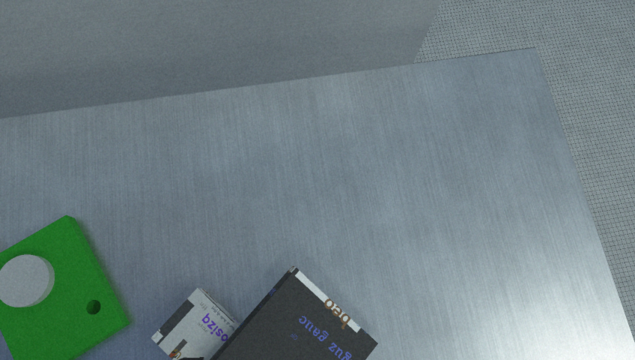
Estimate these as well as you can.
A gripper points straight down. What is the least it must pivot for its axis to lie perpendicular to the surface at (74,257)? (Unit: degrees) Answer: 0
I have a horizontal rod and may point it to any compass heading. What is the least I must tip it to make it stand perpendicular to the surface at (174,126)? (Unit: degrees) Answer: 90
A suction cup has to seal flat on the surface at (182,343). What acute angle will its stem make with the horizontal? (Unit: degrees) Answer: 90
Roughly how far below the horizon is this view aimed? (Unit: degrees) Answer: 74
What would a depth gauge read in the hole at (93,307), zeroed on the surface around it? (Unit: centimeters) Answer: 1.2
